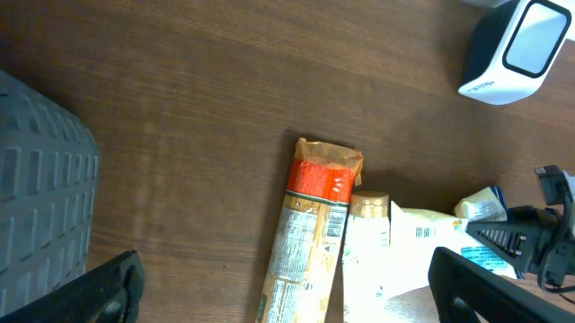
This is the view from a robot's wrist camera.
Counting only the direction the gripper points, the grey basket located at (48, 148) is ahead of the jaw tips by 10.1 cm.
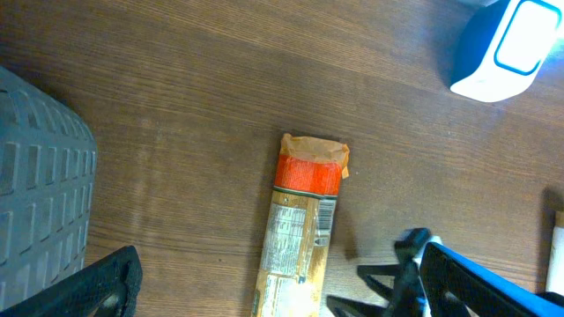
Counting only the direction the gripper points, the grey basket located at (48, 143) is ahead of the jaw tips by 10.2 cm.
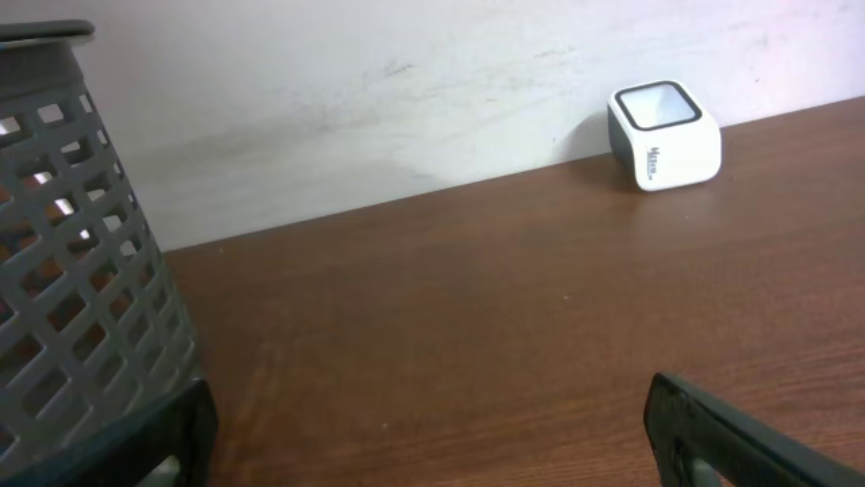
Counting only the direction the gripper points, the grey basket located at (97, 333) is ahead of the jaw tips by 13.8 cm.
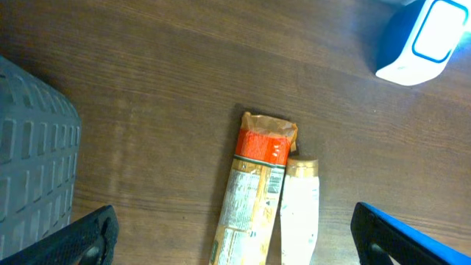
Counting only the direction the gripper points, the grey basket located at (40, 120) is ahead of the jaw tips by 10.2 cm.
